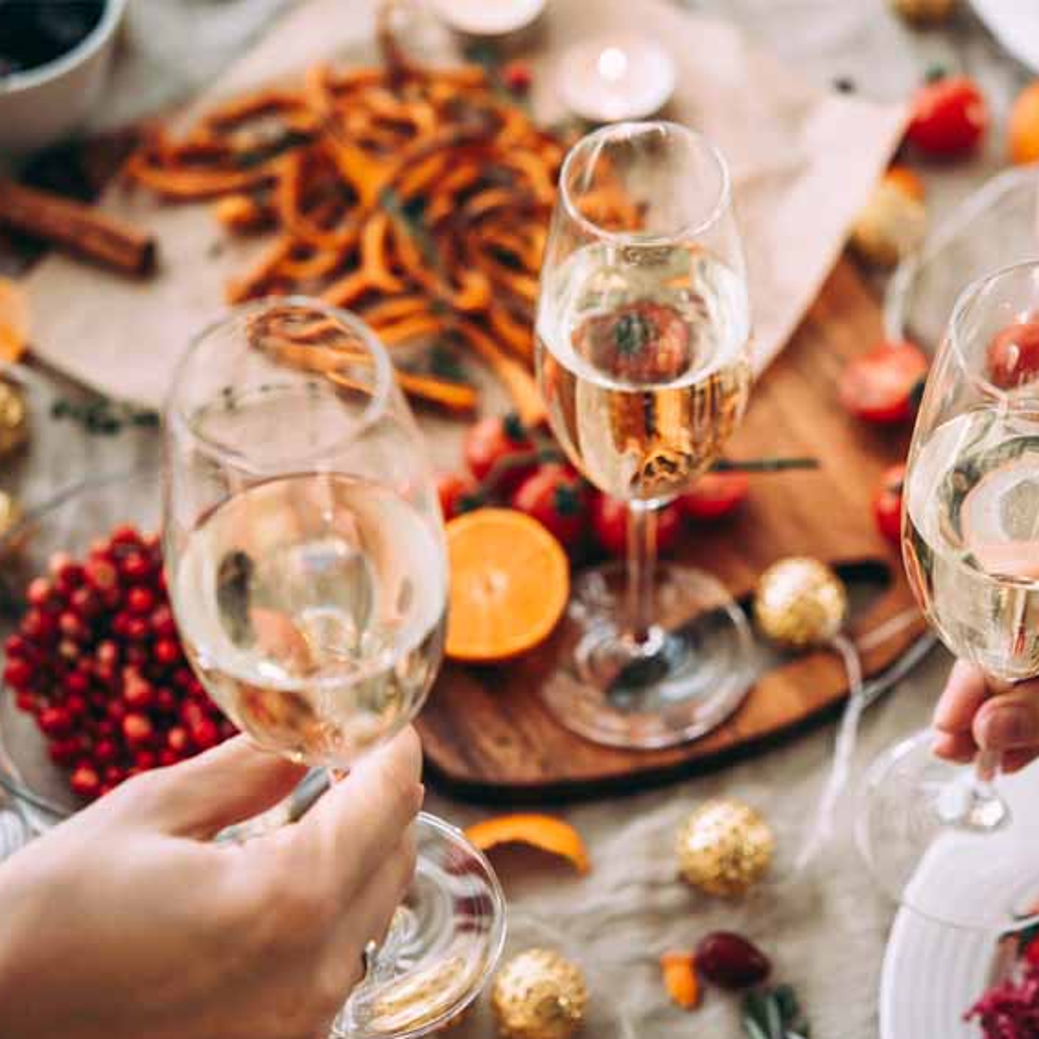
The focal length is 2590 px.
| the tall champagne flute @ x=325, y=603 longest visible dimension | 18.0 cm |
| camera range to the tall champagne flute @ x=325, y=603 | 63.3 cm |
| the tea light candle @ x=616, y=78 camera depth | 95.6 cm |
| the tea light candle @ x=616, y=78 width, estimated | 4.4 cm |
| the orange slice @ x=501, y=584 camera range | 81.8 cm |
